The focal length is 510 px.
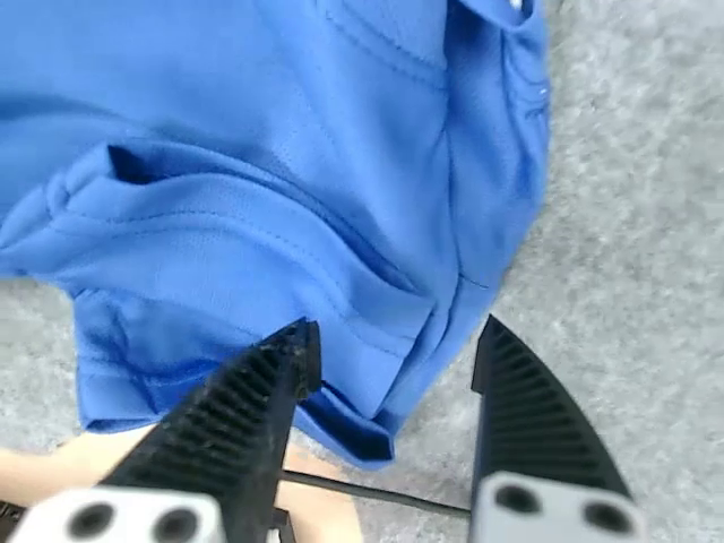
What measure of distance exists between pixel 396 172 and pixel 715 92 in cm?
8.1

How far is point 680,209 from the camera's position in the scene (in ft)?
0.463

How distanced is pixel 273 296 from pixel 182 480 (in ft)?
0.256

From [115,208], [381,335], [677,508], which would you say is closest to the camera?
[115,208]

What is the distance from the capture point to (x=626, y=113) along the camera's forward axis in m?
0.130

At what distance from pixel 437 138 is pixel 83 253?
100mm

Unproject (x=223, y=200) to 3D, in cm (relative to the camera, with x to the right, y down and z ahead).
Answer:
(-3.6, -1.8, 14.1)

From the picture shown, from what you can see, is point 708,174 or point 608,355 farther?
point 608,355

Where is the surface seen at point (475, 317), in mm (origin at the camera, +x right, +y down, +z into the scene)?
(36, 16, 155)

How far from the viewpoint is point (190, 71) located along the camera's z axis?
0.428ft

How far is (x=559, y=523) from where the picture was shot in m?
0.072

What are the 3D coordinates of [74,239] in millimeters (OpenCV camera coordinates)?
(-74, -7, 135)

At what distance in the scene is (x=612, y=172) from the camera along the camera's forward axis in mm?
137

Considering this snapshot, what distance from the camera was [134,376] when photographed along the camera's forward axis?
0.155 metres

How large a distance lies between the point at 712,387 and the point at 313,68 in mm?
160

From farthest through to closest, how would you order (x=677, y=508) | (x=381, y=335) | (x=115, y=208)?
1. (x=677, y=508)
2. (x=381, y=335)
3. (x=115, y=208)

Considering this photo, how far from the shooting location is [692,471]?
7.31 inches

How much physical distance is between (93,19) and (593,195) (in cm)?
13.6

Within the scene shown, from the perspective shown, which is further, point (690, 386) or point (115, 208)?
point (690, 386)

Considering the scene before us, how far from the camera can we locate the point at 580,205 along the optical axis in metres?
0.142

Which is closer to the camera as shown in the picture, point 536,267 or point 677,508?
point 536,267

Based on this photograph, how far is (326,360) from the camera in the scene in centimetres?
15.9
